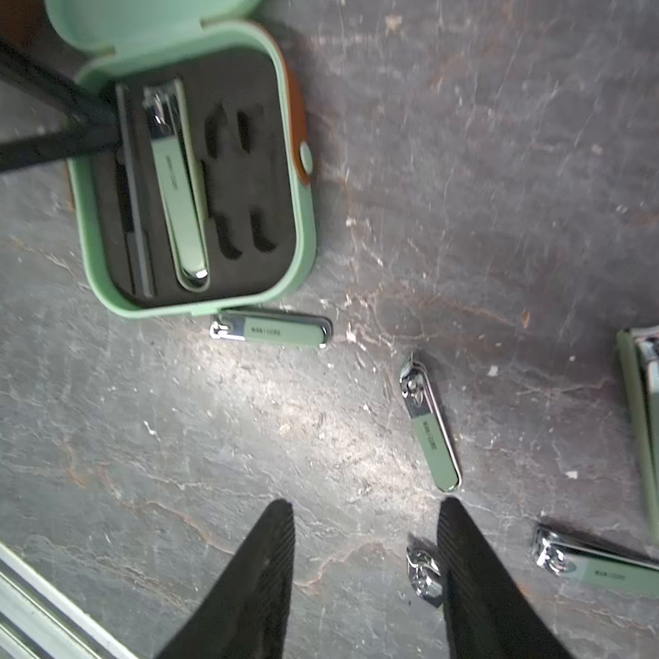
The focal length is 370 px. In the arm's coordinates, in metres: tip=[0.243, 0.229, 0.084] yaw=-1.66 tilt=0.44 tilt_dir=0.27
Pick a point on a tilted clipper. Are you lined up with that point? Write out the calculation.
Tilted clipper: at (429, 429)
Spot straight below the gripper: (397, 428)
Offset right in the picture: about 0.015 m
Offset up in the picture: about 0.001 m
Picture right, in the arm's axes = (cos(yaw), sin(yaw)) = (cos(-1.66), sin(-1.66)) = (-0.089, -0.996)
Picture up, in the arm's axes = (-sin(yaw), cos(yaw)) = (0.996, -0.089)
Move = offset right * picture right + offset up * picture up = 0.015 * (-0.089, -0.996) + 0.001 * (0.996, -0.089) = (0.000, -0.015) m
Target = tip + move = (0.243, 0.229) + (0.000, -0.015) = (0.243, 0.214) m
Length of the move = sqrt(0.000^2 + (-0.015)^2) = 0.015 m
Lined up (within 0.02 m)? 0.015 < 0.02, so yes
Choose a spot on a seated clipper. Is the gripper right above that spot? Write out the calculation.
Seated clipper: at (178, 188)
Spot straight below the gripper: (397, 428)
Offset right in the picture: about -0.104 m
Offset up in the picture: about 0.104 m
Picture right, in the arm's axes = (cos(yaw), sin(yaw)) = (cos(-1.66), sin(-1.66)) = (-0.089, -0.996)
Picture up, in the arm's axes = (-sin(yaw), cos(yaw)) = (0.996, -0.089)
Move = offset right * picture right + offset up * picture up = -0.104 * (-0.089, -0.996) + 0.104 * (0.996, -0.089) = (0.113, 0.094) m
Target = tip + move = (0.243, 0.229) + (0.113, 0.094) = (0.356, 0.323) m
Length of the move = sqrt(0.113^2 + 0.094^2) = 0.147 m
Lined up (within 0.02 m)? 0.147 >= 0.02, so no
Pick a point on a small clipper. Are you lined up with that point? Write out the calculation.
Small clipper: at (423, 572)
Spot straight below the gripper: (397, 428)
Offset right in the picture: about 0.014 m
Offset up in the picture: about -0.064 m
Picture right, in the arm's axes = (cos(yaw), sin(yaw)) = (cos(-1.66), sin(-1.66)) = (-0.089, -0.996)
Picture up, in the arm's axes = (-sin(yaw), cos(yaw)) = (0.996, -0.089)
Move = offset right * picture right + offset up * picture up = 0.014 * (-0.089, -0.996) + (-0.064) * (0.996, -0.089) = (-0.065, -0.008) m
Target = tip + move = (0.243, 0.229) + (-0.065, -0.008) = (0.178, 0.221) m
Length of the move = sqrt((-0.065)^2 + (-0.008)^2) = 0.065 m
Lined up (within 0.02 m)? 0.065 >= 0.02, so no
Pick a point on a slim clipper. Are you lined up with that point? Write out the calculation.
Slim clipper: at (271, 332)
Spot straight below the gripper: (397, 428)
Offset right in the picture: about -0.061 m
Offset up in the picture: about 0.041 m
Picture right, in the arm's axes = (cos(yaw), sin(yaw)) = (cos(-1.66), sin(-1.66)) = (-0.089, -0.996)
Picture up, in the arm's axes = (-sin(yaw), cos(yaw)) = (0.996, -0.089)
Move = offset right * picture right + offset up * picture up = -0.061 * (-0.089, -0.996) + 0.041 * (0.996, -0.089) = (0.046, 0.057) m
Target = tip + move = (0.243, 0.229) + (0.046, 0.057) = (0.289, 0.286) m
Length of the move = sqrt(0.046^2 + 0.057^2) = 0.073 m
Lined up (within 0.02 m)? 0.073 >= 0.02, so no
